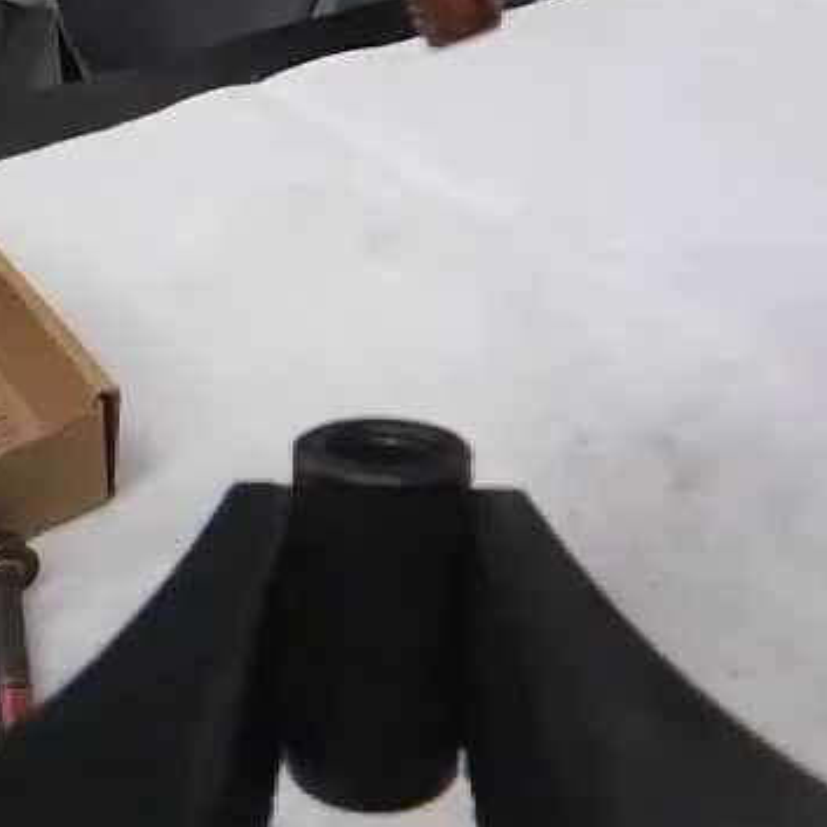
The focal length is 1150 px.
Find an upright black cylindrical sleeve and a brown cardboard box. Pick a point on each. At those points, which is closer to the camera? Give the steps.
Upright black cylindrical sleeve: at (376, 638), depth ≈ 10.4 cm
Brown cardboard box: at (24, 345), depth ≈ 37.1 cm
Compare the depths: 10.4 < 37.1
Answer: upright black cylindrical sleeve
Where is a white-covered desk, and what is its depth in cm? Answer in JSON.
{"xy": [739, 216], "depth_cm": 51.5}
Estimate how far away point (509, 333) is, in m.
0.432
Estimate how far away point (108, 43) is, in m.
1.169
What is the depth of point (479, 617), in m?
0.103
